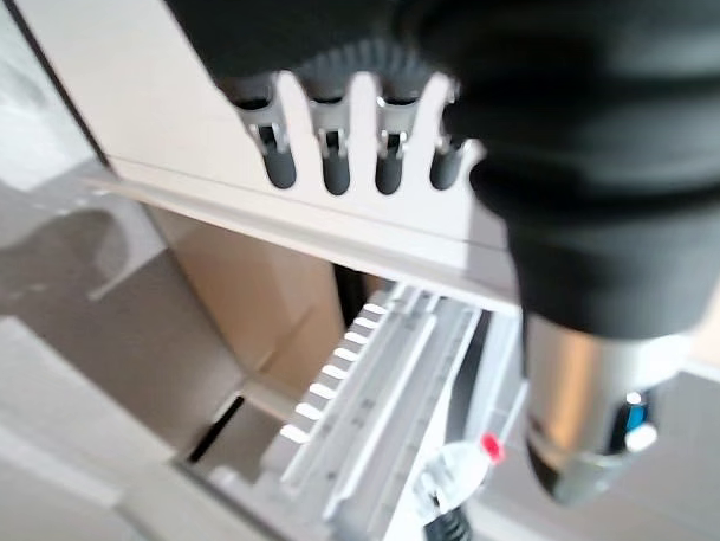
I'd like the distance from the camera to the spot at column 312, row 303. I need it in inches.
Its depth is about 30 inches.
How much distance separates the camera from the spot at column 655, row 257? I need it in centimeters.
6 centimeters or so.
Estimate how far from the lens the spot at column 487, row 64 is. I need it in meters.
Somewhere near 0.06 meters.
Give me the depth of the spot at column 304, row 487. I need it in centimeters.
Roughly 37 centimeters from the viewpoint.
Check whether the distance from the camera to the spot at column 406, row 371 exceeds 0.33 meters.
yes
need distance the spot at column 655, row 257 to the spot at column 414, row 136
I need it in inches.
Roughly 13 inches in a straight line.
